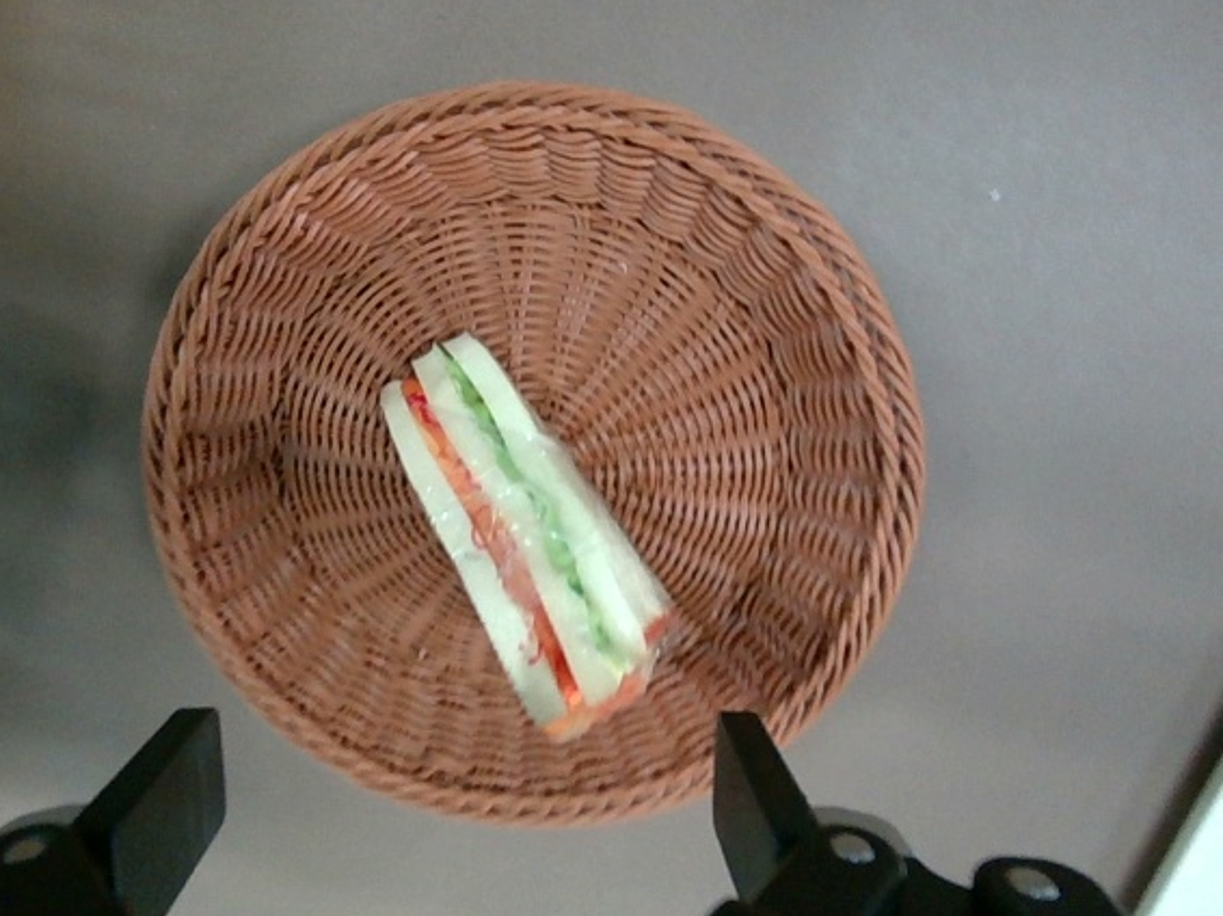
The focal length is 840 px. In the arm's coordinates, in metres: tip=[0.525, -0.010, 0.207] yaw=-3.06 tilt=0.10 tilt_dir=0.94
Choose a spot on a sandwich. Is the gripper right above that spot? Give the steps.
Sandwich: at (571, 610)
Going straight down, the gripper lands at: (522, 525)
Gap right in the picture ~ 0.016 m
Gap up in the picture ~ -0.021 m
Picture right, in the arm's axes = (cos(yaw), sin(yaw)) = (cos(-3.06), sin(-3.06)) = (-0.997, -0.082)
Picture up, in the arm's axes = (-sin(yaw), cos(yaw)) = (0.082, -0.997)
Move = gap right * picture right + gap up * picture up = 0.016 * (-0.997, -0.082) + (-0.021) * (0.082, -0.997) = (-0.018, 0.020) m
New position = tip + move = (0.525, -0.010) + (-0.018, 0.020) = (0.507, 0.010) m
Distance to move = sqrt((-0.018)**2 + 0.020**2) = 0.027 m
Lined up (within 0.02 m)? 0.027 >= 0.02, so no
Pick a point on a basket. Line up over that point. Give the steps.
Basket: at (677, 307)
Going straight down, the gripper lands at: (522, 525)
Gap right in the picture ~ 0.056 m
Gap up in the picture ~ 0.066 m
Picture right, in the arm's axes = (cos(yaw), sin(yaw)) = (cos(-3.06), sin(-3.06)) = (-0.997, -0.082)
Picture up, in the arm's axes = (-sin(yaw), cos(yaw)) = (0.082, -0.997)
Move = gap right * picture right + gap up * picture up = 0.056 * (-0.997, -0.082) + 0.066 * (0.082, -0.997) = (-0.050, -0.070) m
New position = tip + move = (0.525, -0.010) + (-0.050, -0.070) = (0.475, -0.080) m
Distance to move = sqrt((-0.050)**2 + (-0.070)**2) = 0.086 m
Lined up to begin with (within 0.02 m)? 0.086 >= 0.02, so no
